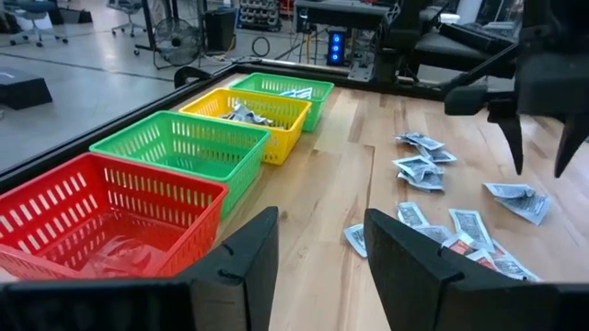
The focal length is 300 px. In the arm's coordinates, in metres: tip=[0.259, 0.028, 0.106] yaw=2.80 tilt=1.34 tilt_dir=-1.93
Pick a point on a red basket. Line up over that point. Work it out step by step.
Red basket: pixel (113, 217)
Where the gripper would land: below the picture
Gap right in the picture ≈ -0.184 m
Gap up in the picture ≈ 0.136 m
Picture right, in the arm's axes = (cos(yaw), sin(yaw)) = (cos(2.80), sin(2.80)) = (-0.942, 0.335)
Picture up, in the arm's axes = (-sin(yaw), cos(yaw)) = (-0.335, -0.942)
Move = gap right × picture right + gap up × picture up = -0.184 × (-0.942, 0.335) + 0.136 × (-0.335, -0.942) = (0.128, -0.190) m
Goal = tip + move = (0.259, 0.028) + (0.128, -0.190) = (0.387, -0.162) m
Length of the move = √(0.128² + (-0.190)²) = 0.229 m
Lined up before the move (within 0.02 m)? 0.229 ≥ 0.02, so no
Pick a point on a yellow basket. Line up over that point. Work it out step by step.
Yellow basket: pixel (282, 109)
Where the gripper would land: below the picture
Gap right in the picture ≈ -0.027 m
Gap up in the picture ≈ 0.357 m
Picture right, in the arm's axes = (cos(yaw), sin(yaw)) = (cos(2.80), sin(2.80)) = (-0.942, 0.335)
Picture up, in the arm's axes = (-sin(yaw), cos(yaw)) = (-0.335, -0.942)
Move = gap right × picture right + gap up × picture up = -0.027 × (-0.942, 0.335) + 0.357 × (-0.335, -0.942) = (-0.094, -0.345) m
Goal = tip + move = (0.259, 0.028) + (-0.094, -0.345) = (0.165, -0.317) m
Length of the move = √((-0.094)² + (-0.345)²) = 0.358 m
Lined up before the move (within 0.02 m)? 0.358 ≥ 0.02, so no
